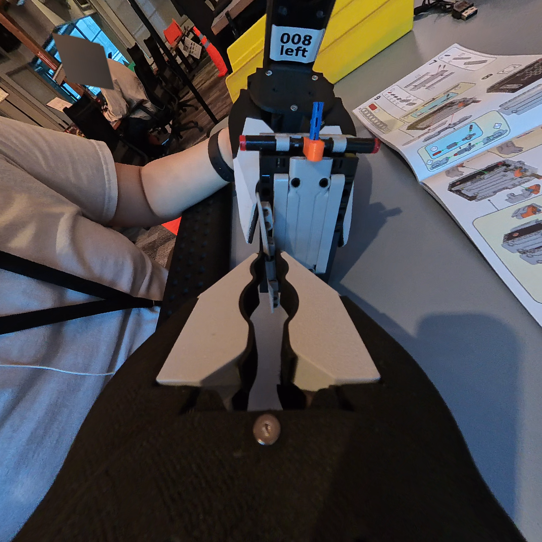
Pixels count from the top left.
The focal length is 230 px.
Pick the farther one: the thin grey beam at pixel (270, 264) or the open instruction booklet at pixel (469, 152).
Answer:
open instruction booklet
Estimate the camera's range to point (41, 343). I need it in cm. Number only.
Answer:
21.1
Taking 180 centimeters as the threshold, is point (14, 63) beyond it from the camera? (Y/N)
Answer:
Y.
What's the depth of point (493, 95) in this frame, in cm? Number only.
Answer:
19.0
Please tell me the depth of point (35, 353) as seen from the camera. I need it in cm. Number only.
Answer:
20.6
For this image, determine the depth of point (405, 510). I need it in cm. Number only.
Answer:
4.0
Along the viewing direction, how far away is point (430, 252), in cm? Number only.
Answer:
17.1
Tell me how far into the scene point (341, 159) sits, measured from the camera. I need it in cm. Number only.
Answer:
13.0
